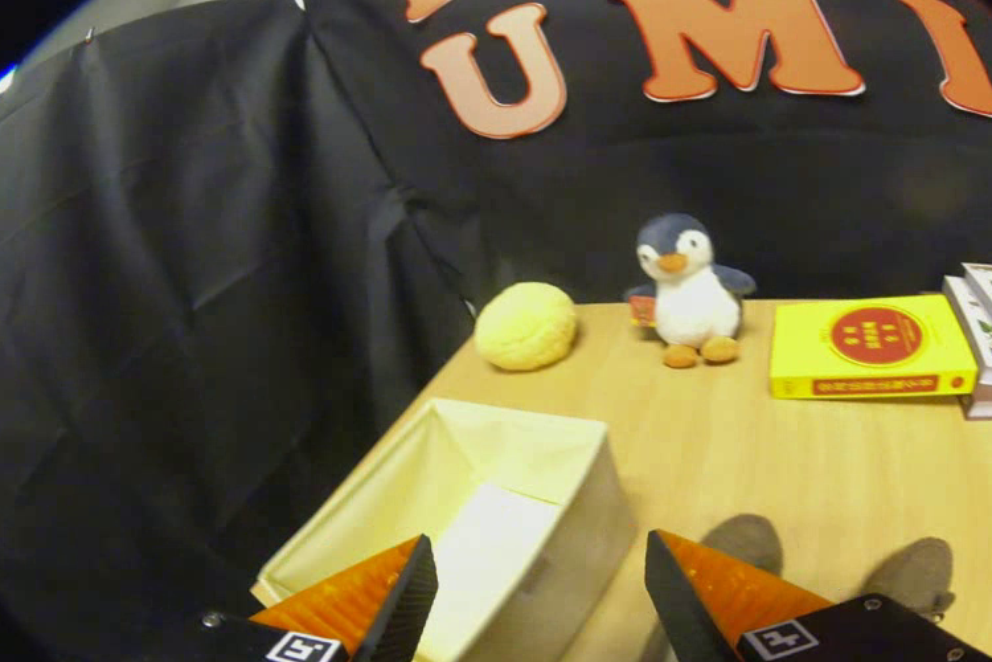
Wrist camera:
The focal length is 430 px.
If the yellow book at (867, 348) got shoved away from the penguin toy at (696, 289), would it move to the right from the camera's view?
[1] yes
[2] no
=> [1] yes
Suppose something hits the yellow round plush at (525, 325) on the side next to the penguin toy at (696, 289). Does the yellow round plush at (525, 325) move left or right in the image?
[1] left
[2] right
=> [1] left
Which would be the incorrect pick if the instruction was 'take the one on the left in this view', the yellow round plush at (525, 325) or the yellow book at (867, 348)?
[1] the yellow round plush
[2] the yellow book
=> [2] the yellow book
